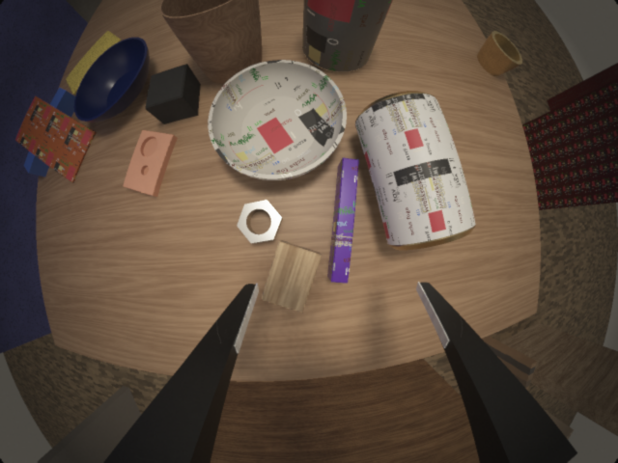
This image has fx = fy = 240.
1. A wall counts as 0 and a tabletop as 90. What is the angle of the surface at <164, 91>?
90°
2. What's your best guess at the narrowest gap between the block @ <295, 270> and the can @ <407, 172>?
52 millimetres
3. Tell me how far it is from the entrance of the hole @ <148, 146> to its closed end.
6 millimetres
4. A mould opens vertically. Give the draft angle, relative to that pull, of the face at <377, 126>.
32°
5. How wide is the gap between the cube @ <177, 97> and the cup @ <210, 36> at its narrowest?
7 millimetres
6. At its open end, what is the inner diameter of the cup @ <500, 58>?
48 millimetres
